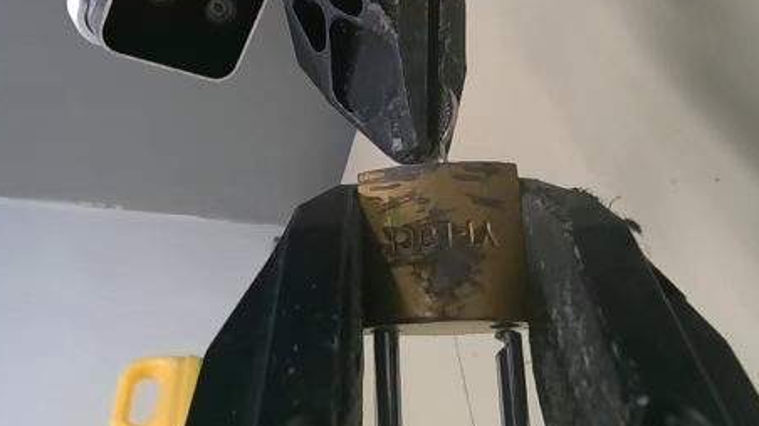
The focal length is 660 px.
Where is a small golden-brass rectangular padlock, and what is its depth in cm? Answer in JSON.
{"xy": [445, 218], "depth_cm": 9.1}
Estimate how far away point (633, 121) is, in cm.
23.4
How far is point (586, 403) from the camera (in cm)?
6.7
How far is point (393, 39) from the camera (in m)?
0.105
